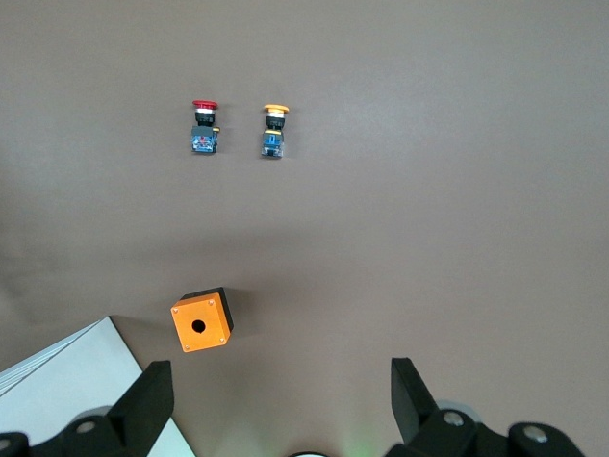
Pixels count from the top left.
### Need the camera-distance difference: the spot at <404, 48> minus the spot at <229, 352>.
Estimated -9.0 centimeters.

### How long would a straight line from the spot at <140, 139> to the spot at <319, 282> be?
roughly 37.7 centimeters

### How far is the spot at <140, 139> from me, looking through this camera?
It's roughly 60.3 centimeters from the lens.

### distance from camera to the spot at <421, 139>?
Somewhere near 59.7 centimeters.

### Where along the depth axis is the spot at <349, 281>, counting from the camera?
Roughly 63.9 centimeters.

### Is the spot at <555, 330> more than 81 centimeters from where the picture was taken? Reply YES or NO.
NO

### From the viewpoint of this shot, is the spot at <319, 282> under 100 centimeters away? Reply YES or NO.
YES

